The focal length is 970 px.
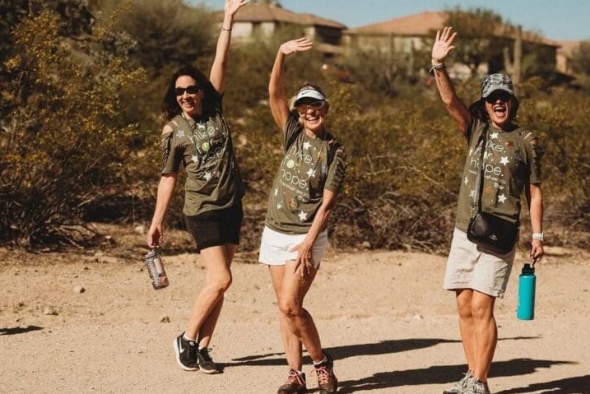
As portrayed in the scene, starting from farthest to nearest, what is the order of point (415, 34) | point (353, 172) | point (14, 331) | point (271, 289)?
point (415, 34) > point (353, 172) > point (271, 289) > point (14, 331)

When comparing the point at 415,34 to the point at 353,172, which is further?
the point at 415,34

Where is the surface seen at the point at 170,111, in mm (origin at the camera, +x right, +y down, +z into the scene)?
(-905, -623, 7078)

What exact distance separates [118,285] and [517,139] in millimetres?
5176

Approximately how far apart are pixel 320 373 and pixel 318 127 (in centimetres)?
164

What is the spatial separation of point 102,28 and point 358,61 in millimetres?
38457

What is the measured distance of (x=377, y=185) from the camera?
494 inches

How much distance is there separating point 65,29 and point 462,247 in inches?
425

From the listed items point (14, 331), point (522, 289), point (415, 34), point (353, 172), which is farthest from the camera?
point (415, 34)

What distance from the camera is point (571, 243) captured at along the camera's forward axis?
538 inches

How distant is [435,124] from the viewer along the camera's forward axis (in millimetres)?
13161

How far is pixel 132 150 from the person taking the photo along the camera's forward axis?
40.4 feet

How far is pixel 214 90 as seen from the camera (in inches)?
277

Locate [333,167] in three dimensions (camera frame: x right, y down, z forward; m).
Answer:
(0.25, -0.19, 6.28)

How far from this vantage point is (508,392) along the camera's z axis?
6.74 m

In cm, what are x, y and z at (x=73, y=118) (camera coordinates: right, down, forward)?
(-259, -92, 1138)

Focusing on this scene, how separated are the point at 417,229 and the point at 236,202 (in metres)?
6.23

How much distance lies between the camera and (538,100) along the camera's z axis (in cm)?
1643

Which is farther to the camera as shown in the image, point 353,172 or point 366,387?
point 353,172

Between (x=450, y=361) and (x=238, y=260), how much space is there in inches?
178

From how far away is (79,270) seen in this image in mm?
10653

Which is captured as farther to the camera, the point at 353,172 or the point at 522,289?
the point at 353,172

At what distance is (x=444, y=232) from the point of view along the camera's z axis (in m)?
12.9
